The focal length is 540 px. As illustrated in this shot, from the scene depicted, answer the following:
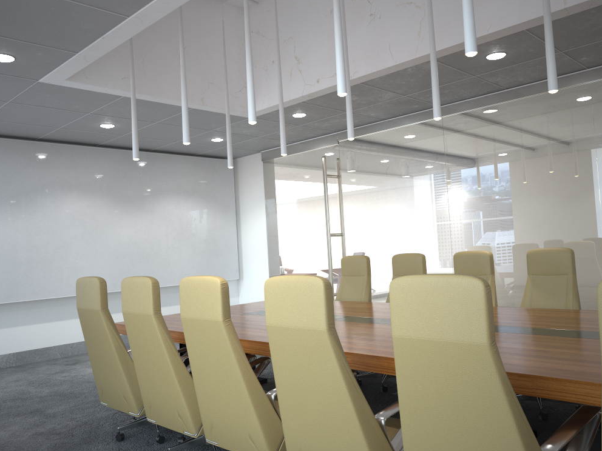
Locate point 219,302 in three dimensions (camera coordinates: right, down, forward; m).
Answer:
(-0.48, 0.45, 3.13)

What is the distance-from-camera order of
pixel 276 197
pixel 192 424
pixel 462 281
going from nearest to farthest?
pixel 462 281 → pixel 192 424 → pixel 276 197

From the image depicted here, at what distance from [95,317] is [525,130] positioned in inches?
226

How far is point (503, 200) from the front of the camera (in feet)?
24.0

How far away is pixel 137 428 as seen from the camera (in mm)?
4854

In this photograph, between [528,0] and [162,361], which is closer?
[162,361]

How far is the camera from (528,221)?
7.07m

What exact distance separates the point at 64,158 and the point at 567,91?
744cm

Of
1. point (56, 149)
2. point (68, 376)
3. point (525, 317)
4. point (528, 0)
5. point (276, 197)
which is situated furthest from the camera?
point (276, 197)

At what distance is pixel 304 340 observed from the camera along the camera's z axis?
2.67 meters

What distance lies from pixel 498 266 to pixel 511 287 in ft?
1.05

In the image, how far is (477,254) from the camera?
18.7 ft

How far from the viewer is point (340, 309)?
5.47 metres

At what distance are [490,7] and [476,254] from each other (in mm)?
2452

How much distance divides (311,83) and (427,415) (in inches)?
206

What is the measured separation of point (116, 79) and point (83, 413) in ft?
12.1

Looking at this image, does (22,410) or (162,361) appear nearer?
(162,361)

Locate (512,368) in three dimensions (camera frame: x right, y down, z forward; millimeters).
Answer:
(1034, 699, 2638)

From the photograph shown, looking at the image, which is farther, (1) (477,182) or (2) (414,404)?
(1) (477,182)

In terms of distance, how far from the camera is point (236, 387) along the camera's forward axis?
3.19 metres

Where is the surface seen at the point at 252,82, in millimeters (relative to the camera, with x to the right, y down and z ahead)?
(-412, -1220, 4589)

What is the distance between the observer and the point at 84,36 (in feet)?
15.4

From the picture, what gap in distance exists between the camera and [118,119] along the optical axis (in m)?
7.58
